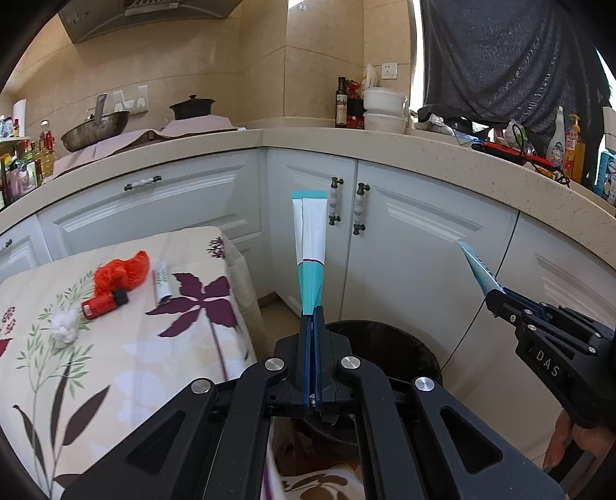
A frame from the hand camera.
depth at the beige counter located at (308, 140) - 541 mm.
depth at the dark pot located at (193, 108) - 709 mm.
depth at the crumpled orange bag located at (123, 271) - 229 mm.
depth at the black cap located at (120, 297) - 218 mm.
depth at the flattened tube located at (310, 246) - 135 mm.
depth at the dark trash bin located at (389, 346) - 452 mm.
